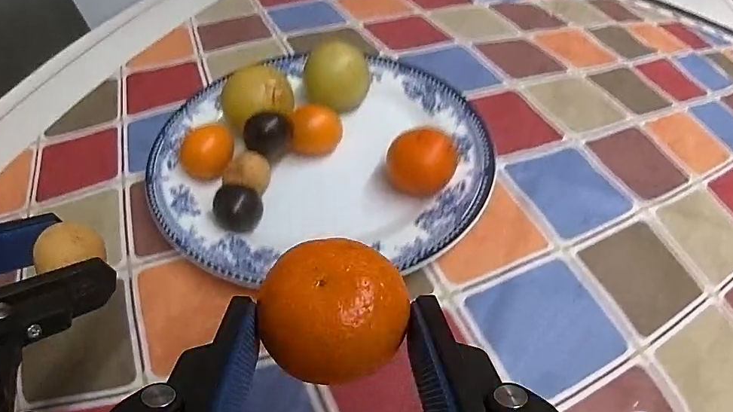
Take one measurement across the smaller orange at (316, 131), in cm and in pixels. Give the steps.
True size ≈ 3.1 cm
Opposite edges: (316, 104), (316, 155)
Size in pixels = 155 − 104 = 51 px
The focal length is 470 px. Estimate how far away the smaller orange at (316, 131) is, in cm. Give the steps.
Distance = focal length × true size ÷ size in pixels = 470 × 3.1 ÷ 51 = 28.6 cm
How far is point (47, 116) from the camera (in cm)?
35.1
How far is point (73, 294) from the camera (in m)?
0.120
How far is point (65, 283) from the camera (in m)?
0.121
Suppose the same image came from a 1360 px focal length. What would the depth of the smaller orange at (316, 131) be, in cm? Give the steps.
Distance = focal length × true size ÷ size in pixels = 1360 × 3.1 ÷ 51 = 82.7 cm
